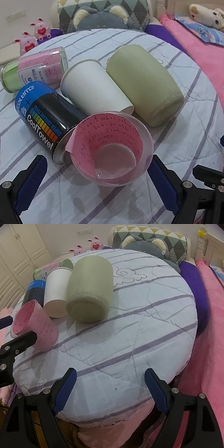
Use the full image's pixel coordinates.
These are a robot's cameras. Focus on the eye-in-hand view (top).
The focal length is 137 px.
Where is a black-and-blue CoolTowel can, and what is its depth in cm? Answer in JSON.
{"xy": [46, 117], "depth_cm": 13.7}
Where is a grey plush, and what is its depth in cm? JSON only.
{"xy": [99, 17], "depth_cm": 67.6}
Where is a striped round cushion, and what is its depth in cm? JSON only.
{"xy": [77, 205], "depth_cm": 13.6}
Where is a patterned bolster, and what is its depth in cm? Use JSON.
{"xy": [105, 2], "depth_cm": 68.8}
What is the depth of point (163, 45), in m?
0.29
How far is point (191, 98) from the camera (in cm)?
19.4
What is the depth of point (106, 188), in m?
0.14
